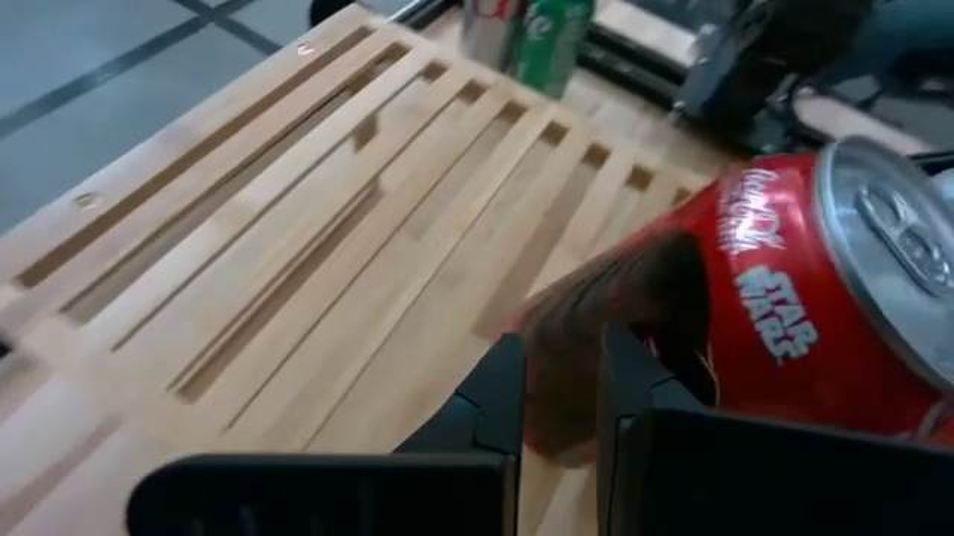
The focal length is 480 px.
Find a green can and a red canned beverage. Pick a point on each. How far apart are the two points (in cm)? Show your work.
Green can: pixel (538, 67), depth ≈ 50.3 cm
Red canned beverage: pixel (780, 289), depth ≈ 9.1 cm
Difference in the image plane ≈ 21.7 cm
Depth difference = 50.3 − 9.1 = 41.2 cm
Distance = √(difference in the image plane² + depth difference²) = √(21.7² + 41.2²) = 46.6 cm
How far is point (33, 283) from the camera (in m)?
0.189
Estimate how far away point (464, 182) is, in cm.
25.2
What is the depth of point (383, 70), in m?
0.289
